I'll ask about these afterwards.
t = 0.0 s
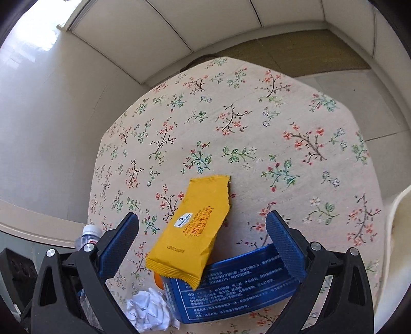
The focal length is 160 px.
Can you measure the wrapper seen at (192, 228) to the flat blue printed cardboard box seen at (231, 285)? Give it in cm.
~6.4 cm.
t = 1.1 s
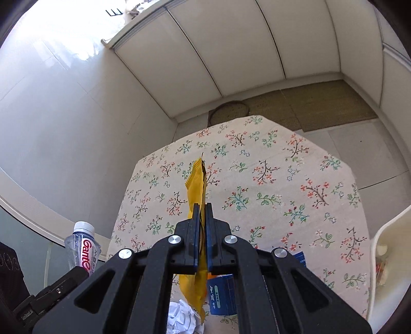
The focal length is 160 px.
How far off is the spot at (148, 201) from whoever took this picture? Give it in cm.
~39.5 cm.
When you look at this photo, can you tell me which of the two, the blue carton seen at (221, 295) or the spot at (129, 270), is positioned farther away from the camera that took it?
The blue carton seen at (221, 295).
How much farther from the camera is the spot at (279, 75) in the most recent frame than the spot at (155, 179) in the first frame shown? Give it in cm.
44.1 cm.
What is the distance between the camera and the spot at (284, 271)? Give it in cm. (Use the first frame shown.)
~9.6 cm.
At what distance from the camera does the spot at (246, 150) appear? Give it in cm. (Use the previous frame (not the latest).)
~18.9 cm.
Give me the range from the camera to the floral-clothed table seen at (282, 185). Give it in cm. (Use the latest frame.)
~25.4 cm.
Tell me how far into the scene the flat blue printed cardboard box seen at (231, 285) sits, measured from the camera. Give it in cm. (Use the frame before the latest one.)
~10.0 cm.
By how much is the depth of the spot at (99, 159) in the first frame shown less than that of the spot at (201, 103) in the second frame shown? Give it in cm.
53.1 cm.
